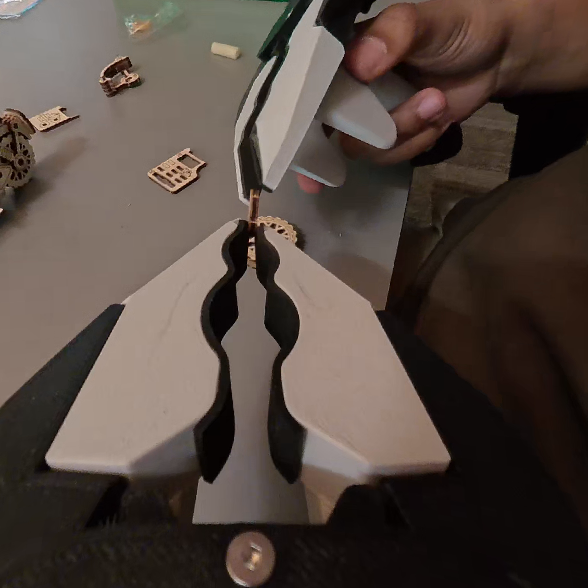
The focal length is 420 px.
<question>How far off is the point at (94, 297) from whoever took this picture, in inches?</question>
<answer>8.4 inches</answer>
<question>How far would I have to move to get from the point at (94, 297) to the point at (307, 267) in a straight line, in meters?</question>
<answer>0.150 meters</answer>
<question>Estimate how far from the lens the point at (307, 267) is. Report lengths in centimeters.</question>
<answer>11.2 centimeters</answer>
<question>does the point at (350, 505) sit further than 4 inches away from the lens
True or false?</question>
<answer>false</answer>
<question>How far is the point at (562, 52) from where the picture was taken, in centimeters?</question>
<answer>25.2 centimeters</answer>
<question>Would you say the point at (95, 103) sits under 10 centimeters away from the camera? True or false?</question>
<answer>false</answer>
